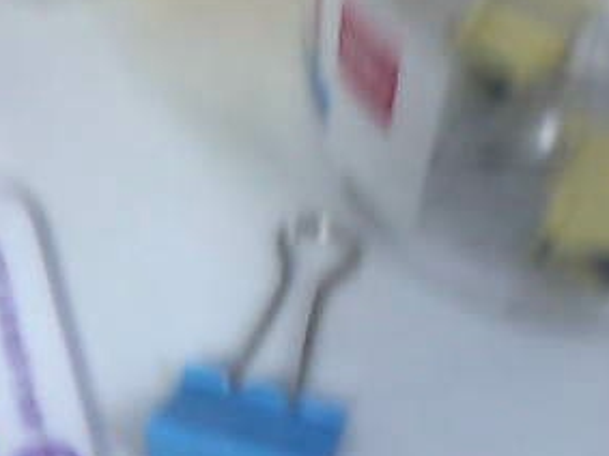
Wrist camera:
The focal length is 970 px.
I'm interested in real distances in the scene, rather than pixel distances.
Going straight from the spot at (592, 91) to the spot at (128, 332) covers 0.078 m.
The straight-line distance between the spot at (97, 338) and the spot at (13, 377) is 0.014 m.
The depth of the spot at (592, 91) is 0.115 m.
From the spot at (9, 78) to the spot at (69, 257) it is 0.039 m.
